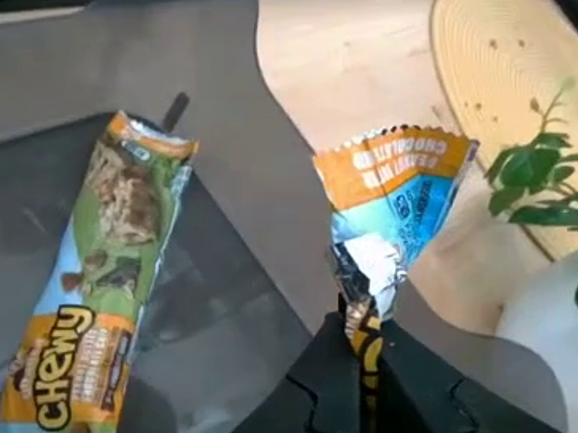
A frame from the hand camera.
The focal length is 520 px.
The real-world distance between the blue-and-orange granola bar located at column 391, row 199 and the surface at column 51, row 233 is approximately 13.3 centimeters.
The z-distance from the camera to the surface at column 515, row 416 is 6.1 centimeters.
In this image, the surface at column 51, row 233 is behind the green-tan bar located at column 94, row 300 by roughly 2.9 centimeters.
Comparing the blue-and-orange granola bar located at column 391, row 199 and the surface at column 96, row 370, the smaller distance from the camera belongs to the blue-and-orange granola bar located at column 391, row 199.
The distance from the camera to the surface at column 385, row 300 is 9.3 centimeters.
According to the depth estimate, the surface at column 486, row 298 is 28.4 centimeters from the camera.
